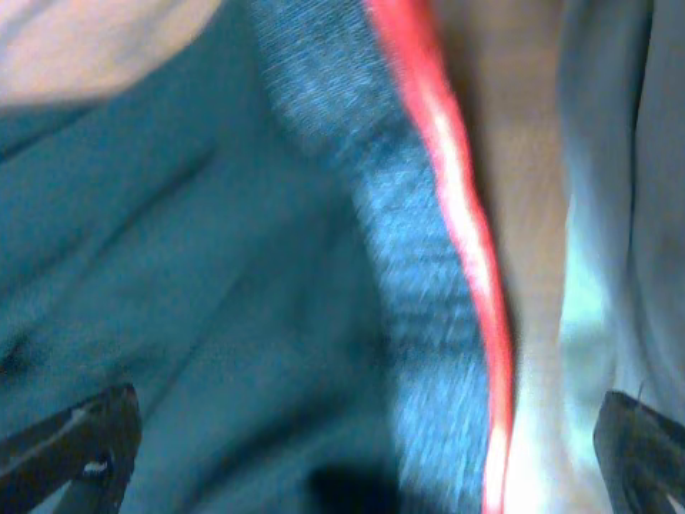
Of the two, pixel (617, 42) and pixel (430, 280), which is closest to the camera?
pixel (617, 42)

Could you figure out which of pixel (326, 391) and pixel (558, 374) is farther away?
pixel (326, 391)

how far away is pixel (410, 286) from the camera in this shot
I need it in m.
0.196

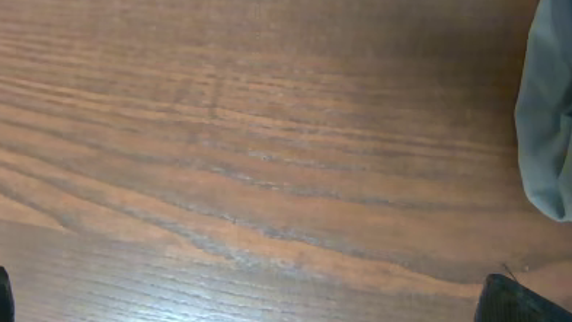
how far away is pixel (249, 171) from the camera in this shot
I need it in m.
0.280

